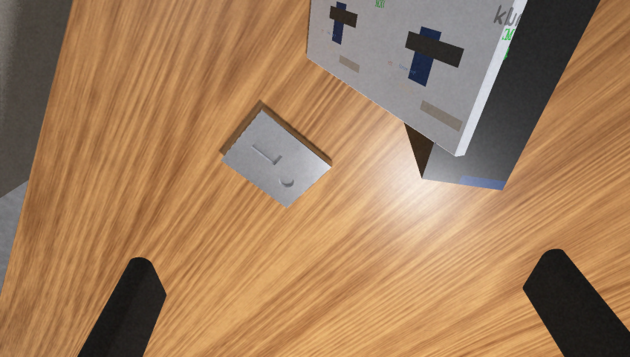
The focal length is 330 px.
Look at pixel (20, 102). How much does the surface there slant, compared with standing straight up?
0 degrees
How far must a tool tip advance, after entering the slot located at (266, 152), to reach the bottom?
0.4 cm
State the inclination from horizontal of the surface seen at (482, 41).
60 degrees
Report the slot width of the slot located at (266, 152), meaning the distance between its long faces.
1.3 cm
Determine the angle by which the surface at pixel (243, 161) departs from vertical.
90 degrees
